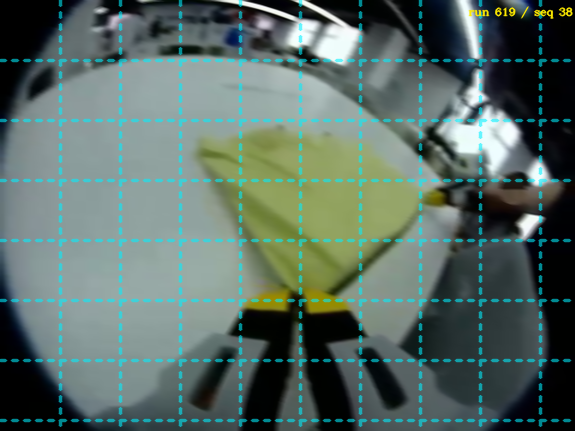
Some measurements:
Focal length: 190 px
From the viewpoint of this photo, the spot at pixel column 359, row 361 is 46 millimeters away.
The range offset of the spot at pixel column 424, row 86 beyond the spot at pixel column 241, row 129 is 2821 millimeters.
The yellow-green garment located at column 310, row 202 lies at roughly 192 millimeters from the camera.
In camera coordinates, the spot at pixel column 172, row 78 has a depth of 336 millimeters.
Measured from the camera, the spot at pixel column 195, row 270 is 118 millimeters away.
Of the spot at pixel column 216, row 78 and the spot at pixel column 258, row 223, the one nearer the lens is the spot at pixel column 258, row 223.
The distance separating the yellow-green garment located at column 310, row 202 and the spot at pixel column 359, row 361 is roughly 157 millimeters.
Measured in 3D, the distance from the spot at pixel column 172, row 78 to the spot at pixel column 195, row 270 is 512 millimeters.
